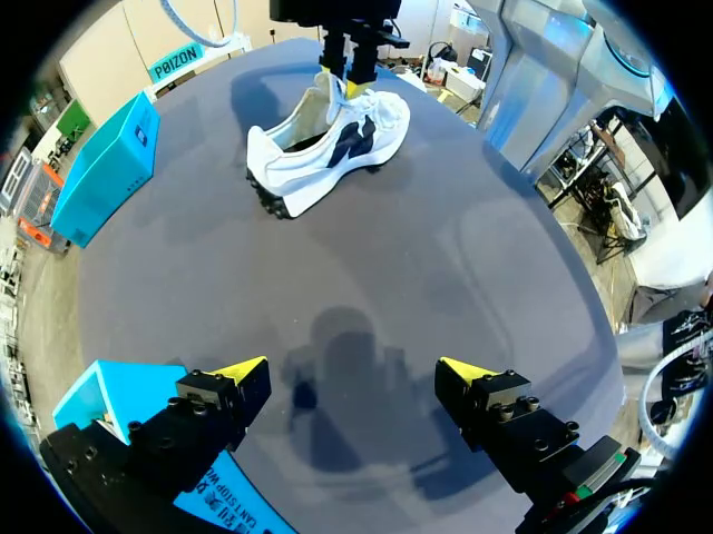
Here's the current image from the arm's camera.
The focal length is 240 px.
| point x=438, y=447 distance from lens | 21 centimeters |
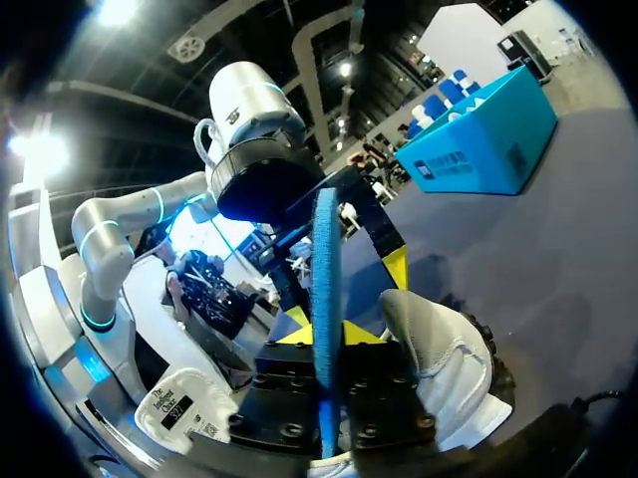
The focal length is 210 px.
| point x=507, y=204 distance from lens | 23 centimeters |
